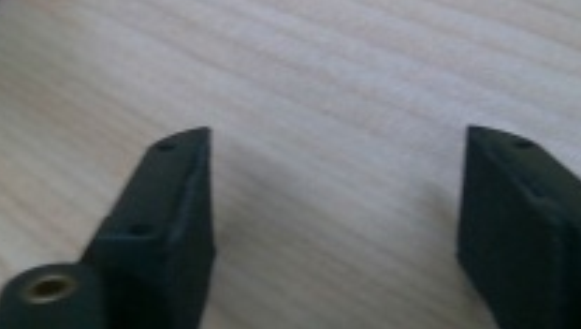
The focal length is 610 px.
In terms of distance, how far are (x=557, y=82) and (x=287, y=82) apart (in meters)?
0.054

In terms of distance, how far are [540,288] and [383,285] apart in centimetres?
4.1

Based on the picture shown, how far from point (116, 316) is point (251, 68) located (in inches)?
2.60

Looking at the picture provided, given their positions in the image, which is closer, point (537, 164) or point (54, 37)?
point (537, 164)

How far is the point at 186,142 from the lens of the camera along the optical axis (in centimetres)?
8.8

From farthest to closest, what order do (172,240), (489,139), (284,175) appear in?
(284,175), (489,139), (172,240)

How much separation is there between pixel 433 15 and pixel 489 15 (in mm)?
12

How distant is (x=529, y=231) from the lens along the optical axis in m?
0.072

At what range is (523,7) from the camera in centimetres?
12.6

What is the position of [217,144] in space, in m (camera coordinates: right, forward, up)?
(-0.014, 0.117, 0.004)

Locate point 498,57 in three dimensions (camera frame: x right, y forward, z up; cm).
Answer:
(4.2, 12.3, 2.2)

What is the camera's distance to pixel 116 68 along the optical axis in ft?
0.397

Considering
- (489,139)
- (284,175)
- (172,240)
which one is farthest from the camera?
(284,175)

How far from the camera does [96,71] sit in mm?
121

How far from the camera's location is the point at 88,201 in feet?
0.371

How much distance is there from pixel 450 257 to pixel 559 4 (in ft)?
0.195

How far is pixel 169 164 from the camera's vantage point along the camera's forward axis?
8.2 centimetres

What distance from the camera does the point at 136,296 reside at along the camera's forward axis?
0.216ft

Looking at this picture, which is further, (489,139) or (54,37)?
(54,37)

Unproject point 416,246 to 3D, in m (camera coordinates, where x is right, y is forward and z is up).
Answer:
(0.023, 0.111, -0.014)

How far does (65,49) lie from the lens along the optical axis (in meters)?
0.122

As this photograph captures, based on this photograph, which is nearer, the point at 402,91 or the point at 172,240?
the point at 172,240
